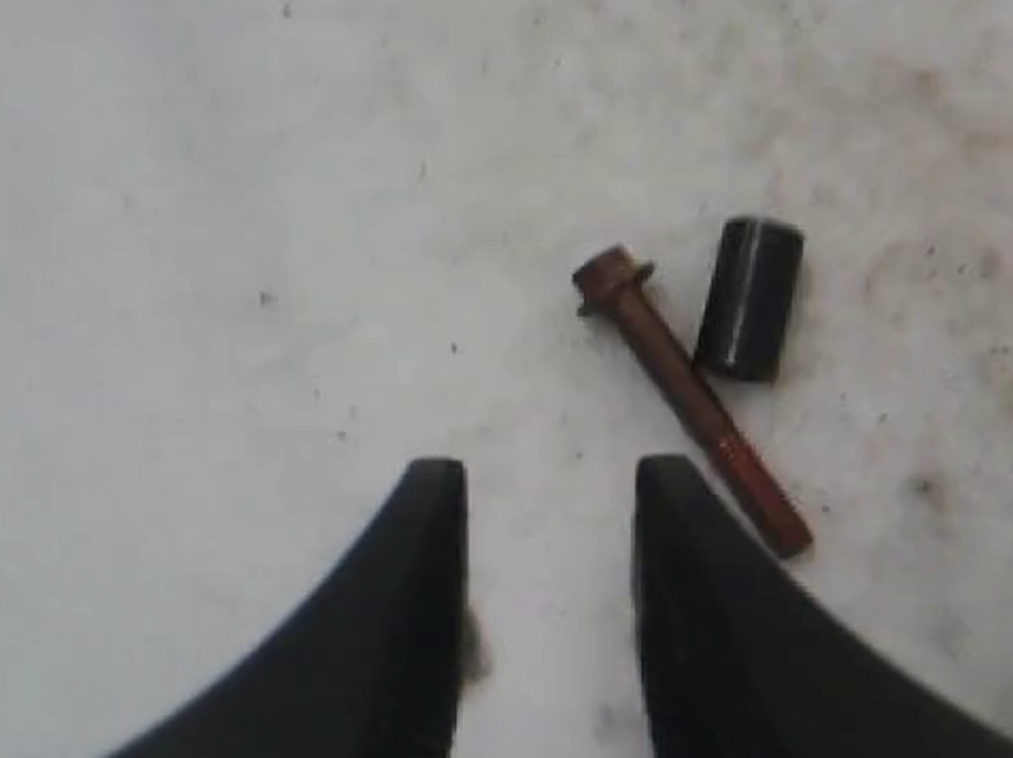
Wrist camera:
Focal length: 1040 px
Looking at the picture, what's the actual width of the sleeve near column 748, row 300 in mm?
around 17 mm
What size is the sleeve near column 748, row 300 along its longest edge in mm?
around 35 mm
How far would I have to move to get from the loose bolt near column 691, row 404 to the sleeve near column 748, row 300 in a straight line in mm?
around 25 mm
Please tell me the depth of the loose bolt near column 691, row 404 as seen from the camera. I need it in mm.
around 220 mm
